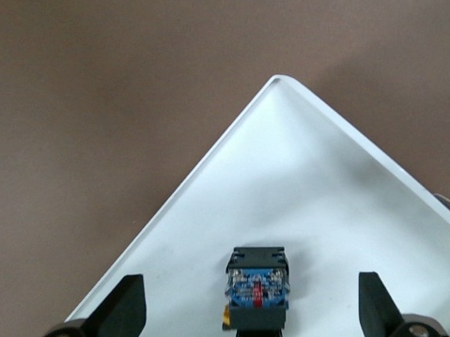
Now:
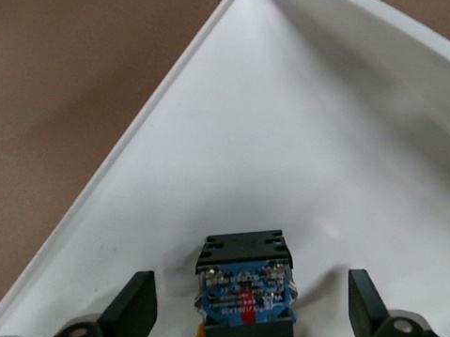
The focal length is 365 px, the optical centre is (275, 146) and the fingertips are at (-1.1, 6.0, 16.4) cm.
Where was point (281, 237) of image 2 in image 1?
[283, 253]
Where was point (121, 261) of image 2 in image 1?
[177, 260]
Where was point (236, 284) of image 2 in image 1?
[251, 282]
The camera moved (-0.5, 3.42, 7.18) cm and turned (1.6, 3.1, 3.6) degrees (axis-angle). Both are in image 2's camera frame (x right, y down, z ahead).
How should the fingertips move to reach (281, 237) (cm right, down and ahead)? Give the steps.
In image 1: (283, 253)
Lens distortion: small
Without the rotation = (283, 253) rotated by (-1.6, -3.1, -3.6) degrees = (270, 264)
Shift in y = 264 - 237 = 27 px
Pixels from centre = 264 - 146 = 118 px
Depth = (focal length · move down - pixels from centre · move ahead) / shift = (365 · 3.42 - 118 · 7.18) / 27 = (1248.3 - 847.24) / 27 = 401.06 / 27 = 14.9 cm
Right of the camera = (x - centre x) · depth / focal length = (281 - 275) · 14.9 / 365 = 0.2 cm
Down from the camera = (y - centre y) · depth / focal length = (237 - 146) · 14.9 / 365 = 3.7 cm
From the fingertips = (right, down, depth) - fingertips = (0.2, 3.7, 14.9) - (-1.1, 6.0, 16.4) = (1.3, -2.3, -1.5) cm
Between the fingers? no
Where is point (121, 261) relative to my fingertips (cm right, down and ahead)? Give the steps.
In image 1: (177, 260)
Lens distortion: small
Without the rotation = (177, 260) rotated by (-1.6, -3.1, -3.6) degrees = (162, 280)
Shift in x = 162 - 121 = 41 px
Pixels from centre = 162 - 275 = -113 px
Depth = (focal length · move right - pixels from centre · move ahead) / shift = (365 · (-0.5) - (-113) · 7.18) / 41 = (-182.5 - (-811.34)) / 41 = 628.84 / 41 = 15.3 cm
Right of the camera = (x - centre x) · depth / focal length = (121 - 275) · 15.3 / 365 = -6.5 cm
Down from the camera = (y - centre y) · depth / focal length = (261 - 146) · 15.3 / 365 = 4.8 cm
From the fingertips = (right, down, depth) - fingertips = (-6.5, 4.8, 15.3) - (-1.1, 6.0, 16.4) = (-5.4, -1.2, -1.1) cm
Between the fingers? no
